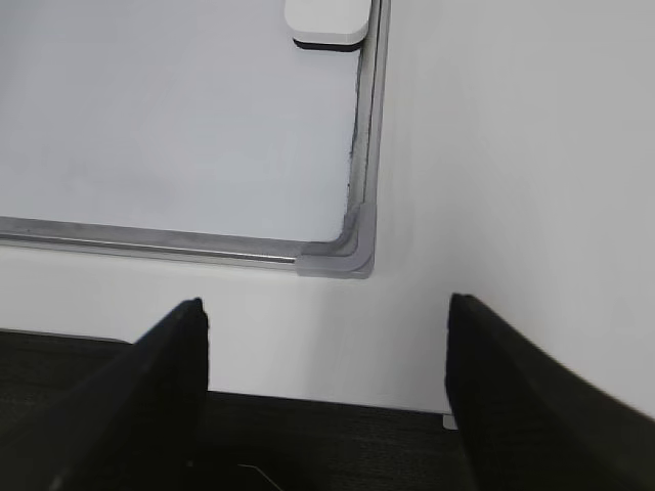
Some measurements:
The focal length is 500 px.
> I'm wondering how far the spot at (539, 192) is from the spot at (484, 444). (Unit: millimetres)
Somewhere around 253 mm.
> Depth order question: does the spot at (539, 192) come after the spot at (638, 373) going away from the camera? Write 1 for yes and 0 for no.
1
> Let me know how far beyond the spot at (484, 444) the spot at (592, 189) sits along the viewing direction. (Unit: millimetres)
It's 221 mm farther away.
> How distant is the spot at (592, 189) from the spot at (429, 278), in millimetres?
My estimate is 119 mm.
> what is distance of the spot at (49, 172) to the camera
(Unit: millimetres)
Maybe 337 mm.
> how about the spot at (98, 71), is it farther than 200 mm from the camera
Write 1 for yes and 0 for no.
1
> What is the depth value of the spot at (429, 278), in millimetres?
I'd estimate 301 mm.
